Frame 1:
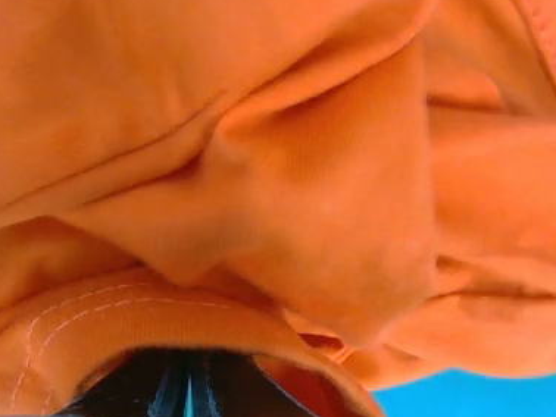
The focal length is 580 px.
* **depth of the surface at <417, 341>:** 15.4 cm
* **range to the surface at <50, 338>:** 11.0 cm
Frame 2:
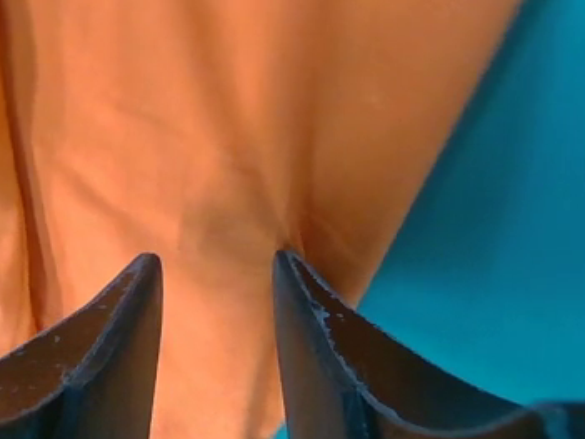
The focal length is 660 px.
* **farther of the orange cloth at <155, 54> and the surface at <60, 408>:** The orange cloth at <155, 54>
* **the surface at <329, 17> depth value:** 11.7 cm
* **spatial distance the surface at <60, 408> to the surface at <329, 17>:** 8.1 cm
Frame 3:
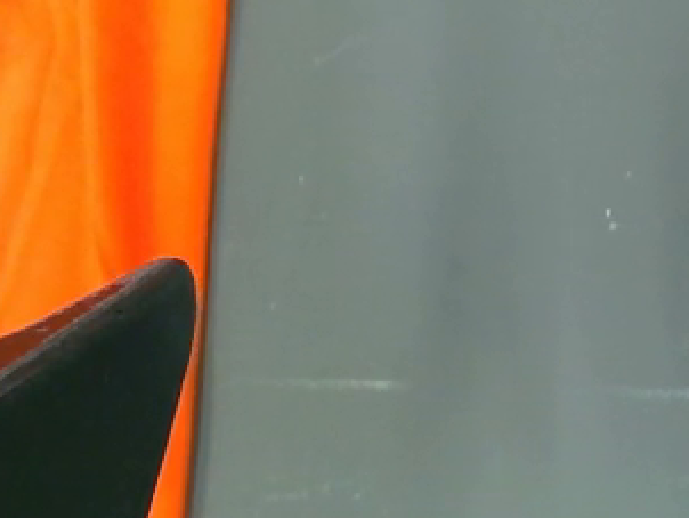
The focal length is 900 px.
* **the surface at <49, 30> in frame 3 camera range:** 33.8 cm
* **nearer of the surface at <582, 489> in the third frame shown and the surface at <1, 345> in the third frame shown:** The surface at <1, 345> in the third frame shown
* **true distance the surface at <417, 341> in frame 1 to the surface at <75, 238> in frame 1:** 9.1 cm
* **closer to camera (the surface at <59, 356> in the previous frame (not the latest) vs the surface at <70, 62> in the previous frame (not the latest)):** The surface at <59, 356> in the previous frame (not the latest)
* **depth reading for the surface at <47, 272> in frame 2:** 18.3 cm
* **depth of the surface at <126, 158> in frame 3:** 32.3 cm
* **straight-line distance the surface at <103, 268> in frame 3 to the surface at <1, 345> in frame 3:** 21.0 cm
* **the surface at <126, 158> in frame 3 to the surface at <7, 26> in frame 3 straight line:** 7.1 cm
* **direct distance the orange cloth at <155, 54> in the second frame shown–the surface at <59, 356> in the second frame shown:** 7.1 cm
